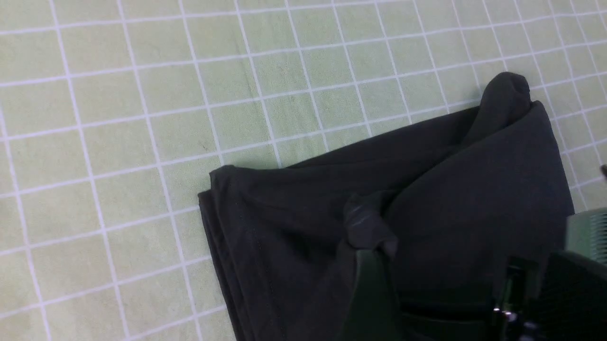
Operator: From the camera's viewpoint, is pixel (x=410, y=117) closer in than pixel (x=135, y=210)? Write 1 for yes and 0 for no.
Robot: 0
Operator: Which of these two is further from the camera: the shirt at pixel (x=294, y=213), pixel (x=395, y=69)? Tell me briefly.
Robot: My answer is pixel (x=395, y=69).
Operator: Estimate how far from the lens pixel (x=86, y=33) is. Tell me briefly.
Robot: 33.1 cm or so.
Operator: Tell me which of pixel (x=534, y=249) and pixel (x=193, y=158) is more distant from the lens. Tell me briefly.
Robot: The more distant is pixel (x=534, y=249).
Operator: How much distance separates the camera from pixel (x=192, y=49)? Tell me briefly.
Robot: Estimated at 35.7 cm.
